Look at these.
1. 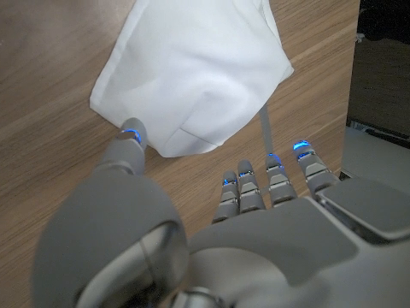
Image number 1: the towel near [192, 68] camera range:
24.4cm
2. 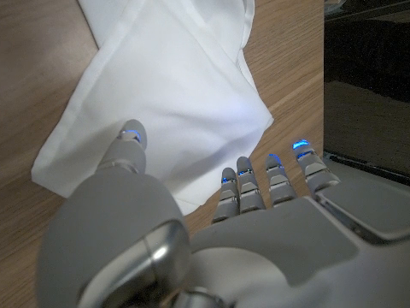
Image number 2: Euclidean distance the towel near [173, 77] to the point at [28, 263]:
25.0cm
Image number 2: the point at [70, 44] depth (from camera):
17.6cm
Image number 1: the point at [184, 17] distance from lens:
22.4cm
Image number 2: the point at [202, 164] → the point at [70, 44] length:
17.3cm
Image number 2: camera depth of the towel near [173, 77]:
19.5cm
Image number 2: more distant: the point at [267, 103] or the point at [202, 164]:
The point at [267, 103]
